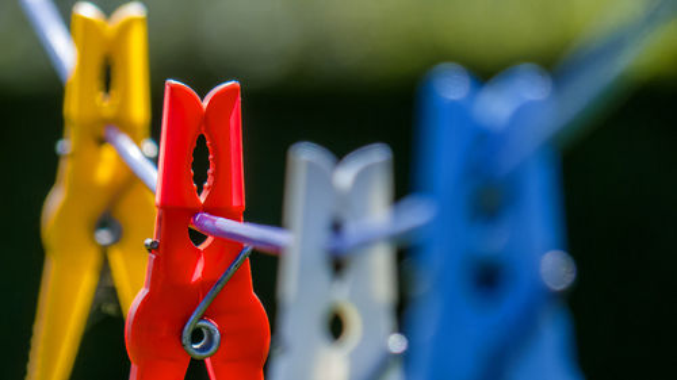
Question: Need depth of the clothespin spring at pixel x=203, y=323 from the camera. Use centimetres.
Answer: About 25.9cm

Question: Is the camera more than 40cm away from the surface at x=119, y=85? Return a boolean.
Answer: False

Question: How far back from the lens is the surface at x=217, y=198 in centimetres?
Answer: About 26.0cm

